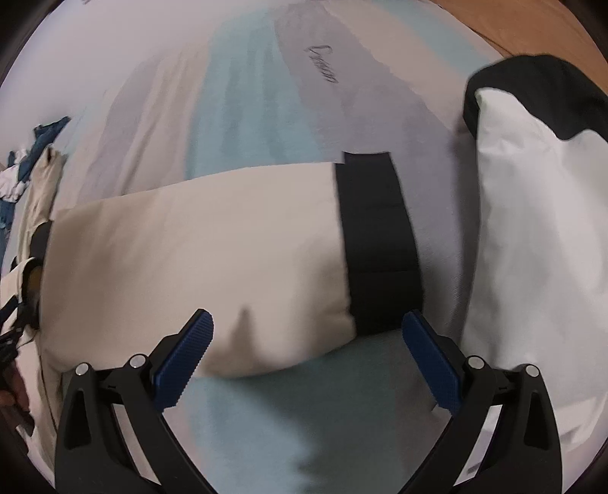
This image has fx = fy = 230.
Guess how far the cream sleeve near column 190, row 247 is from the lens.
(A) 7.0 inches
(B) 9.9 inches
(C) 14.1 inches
A
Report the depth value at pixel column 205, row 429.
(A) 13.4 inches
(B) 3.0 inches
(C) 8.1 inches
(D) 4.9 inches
D
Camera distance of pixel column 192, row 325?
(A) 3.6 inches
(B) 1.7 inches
A
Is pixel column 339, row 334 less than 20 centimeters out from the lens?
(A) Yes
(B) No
A
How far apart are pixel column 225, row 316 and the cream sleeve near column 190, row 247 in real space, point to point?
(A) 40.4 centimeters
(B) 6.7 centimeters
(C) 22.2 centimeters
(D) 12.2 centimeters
B
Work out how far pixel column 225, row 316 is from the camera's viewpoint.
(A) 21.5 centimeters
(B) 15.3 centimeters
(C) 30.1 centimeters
B
